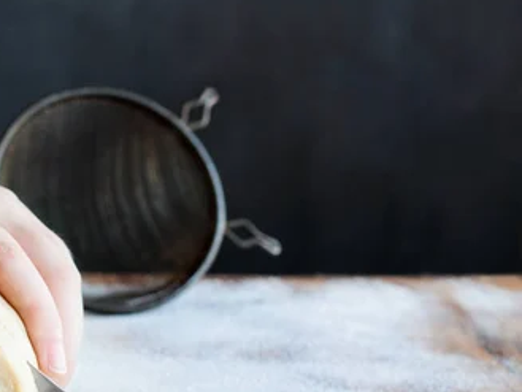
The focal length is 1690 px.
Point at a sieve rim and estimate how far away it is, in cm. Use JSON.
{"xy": [186, 134], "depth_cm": 102.8}
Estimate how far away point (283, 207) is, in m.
1.199
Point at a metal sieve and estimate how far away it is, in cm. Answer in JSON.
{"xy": [124, 192], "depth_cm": 110.0}
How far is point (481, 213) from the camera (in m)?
1.196
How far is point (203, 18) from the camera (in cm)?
117.4
